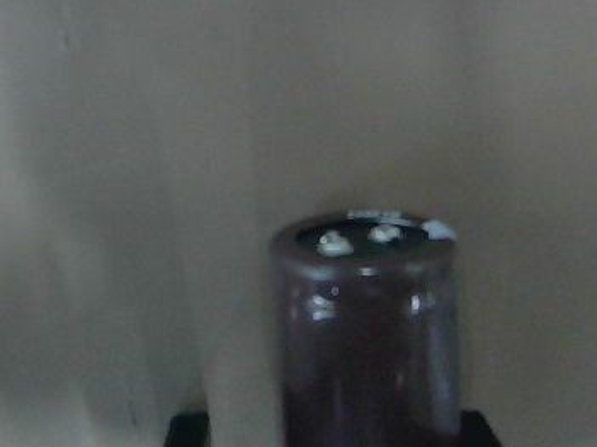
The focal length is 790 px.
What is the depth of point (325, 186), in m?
0.143
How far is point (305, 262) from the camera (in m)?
0.123
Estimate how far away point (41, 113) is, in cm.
13.7
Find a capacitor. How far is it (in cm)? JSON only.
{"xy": [363, 276], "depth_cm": 11.9}
